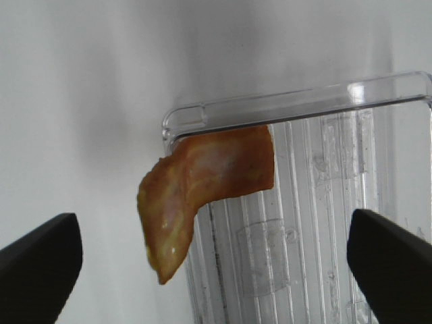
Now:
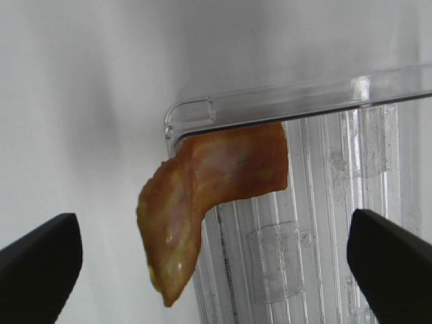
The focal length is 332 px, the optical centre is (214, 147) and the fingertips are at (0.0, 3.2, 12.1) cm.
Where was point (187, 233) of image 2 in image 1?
[180, 223]
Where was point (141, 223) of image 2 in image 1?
[141, 208]
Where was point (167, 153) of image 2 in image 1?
[163, 153]
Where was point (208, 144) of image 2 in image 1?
[202, 146]
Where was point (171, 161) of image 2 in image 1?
[168, 158]
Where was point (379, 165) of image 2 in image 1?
[357, 167]
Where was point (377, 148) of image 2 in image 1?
[355, 151]
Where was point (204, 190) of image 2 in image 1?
[197, 188]
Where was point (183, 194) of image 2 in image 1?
[178, 189]
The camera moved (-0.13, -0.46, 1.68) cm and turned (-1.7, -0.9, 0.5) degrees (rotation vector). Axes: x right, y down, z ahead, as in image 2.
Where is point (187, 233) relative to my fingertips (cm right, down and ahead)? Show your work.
In image 1: (180, 223)
Lens distortion: small
Corrected for the turn = (180, 223) rotated by (1.7, 0.9, -0.5) degrees = (186, 213)
Shift in y = 213 − 233 = -20 px
Pixels from centre = 213 − 147 = 66 px
Depth = (focal length × move down − pixels from centre × move ahead) / shift = (332 × (-0.46) − 66 × 1.68) / (-20) = (-152.72 − 110.88) / (-20) = -263.6 / (-20) = 13.2 cm
Right of the camera = (x − centre x) × depth / focal length = (187 − 214) × 13.2 / 332 = -1.1 cm
Down from the camera = (y − centre y) × depth / focal length = (233 − 147) × 13.2 / 332 = 3.4 cm
Offset = (right, down, depth) − fingertips = (-1.1, 3.4, 13.2) − (0.0, 3.2, 12.1) = (-1.1, 0.2, 1.1) cm
Between the fingers? maybe
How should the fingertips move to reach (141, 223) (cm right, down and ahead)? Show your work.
In image 1: (141, 208)
Lens distortion: small
Corrected for the turn = (141, 208) rotated by (1.7, 0.9, -0.5) degrees = (147, 198)
Shift in y = 198 − 223 = -25 px
Pixels from centre = 198 − 147 = 51 px
Depth = (focal length × move down − pixels from centre × move ahead) / shift = (332 × (-0.46) − 51 × 1.68) / (-25) = (-152.72 − 85.68) / (-25) = -238.4 / (-25) = 9.5 cm
Right of the camera = (x − centre x) × depth / focal length = (141 − 214) × 9.5 / 332 = -2.1 cm
Down from the camera = (y − centre y) × depth / focal length = (223 − 147) × 9.5 / 332 = 2.2 cm
Offset = (right, down, depth) − fingertips = (-2.1, 2.2, 9.5) − (0.0, 3.2, 12.1) = (-2.1, -1.0, -2.6) cm
Between the fingers? maybe
